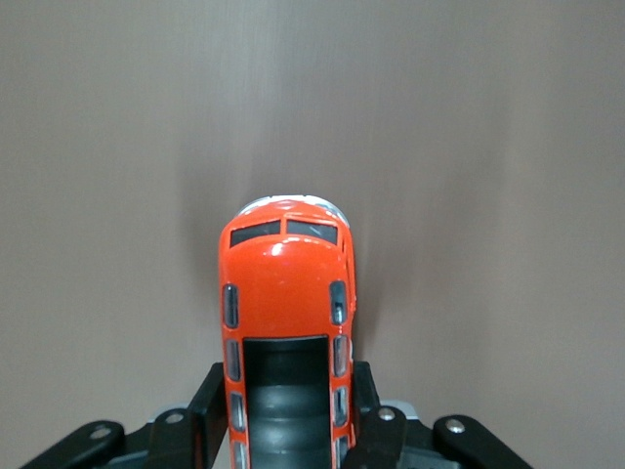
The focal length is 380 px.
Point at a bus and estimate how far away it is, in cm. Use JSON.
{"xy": [287, 282], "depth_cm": 11.9}
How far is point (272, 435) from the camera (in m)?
0.122
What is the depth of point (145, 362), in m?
0.168
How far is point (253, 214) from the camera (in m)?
0.132
